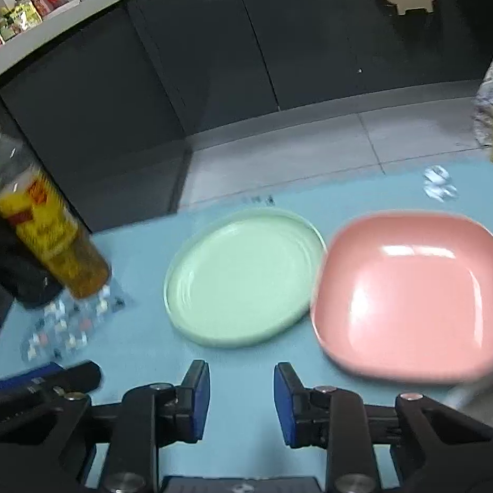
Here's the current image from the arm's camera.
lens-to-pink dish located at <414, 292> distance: 28 cm.
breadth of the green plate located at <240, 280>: 15 cm.
